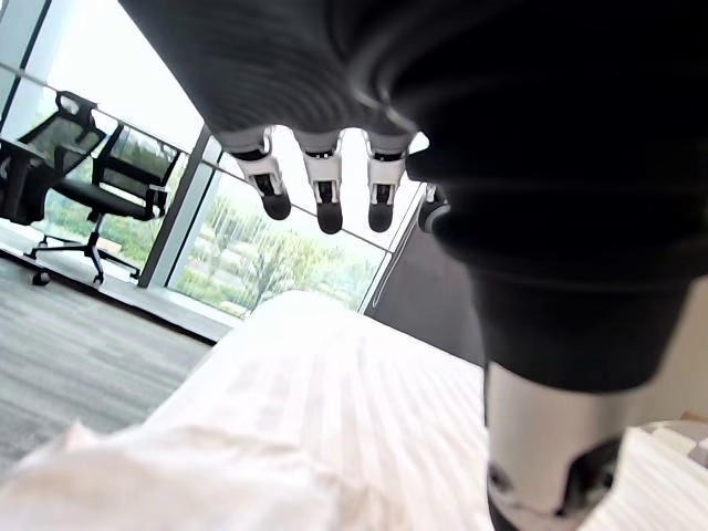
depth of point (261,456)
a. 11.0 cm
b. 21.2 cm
b
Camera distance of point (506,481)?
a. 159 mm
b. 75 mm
b
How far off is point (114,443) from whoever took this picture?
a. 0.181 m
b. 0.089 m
a
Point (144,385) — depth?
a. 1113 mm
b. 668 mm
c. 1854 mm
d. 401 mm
a
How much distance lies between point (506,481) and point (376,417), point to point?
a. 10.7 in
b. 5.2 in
a
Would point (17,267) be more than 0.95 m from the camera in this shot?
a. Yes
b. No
a
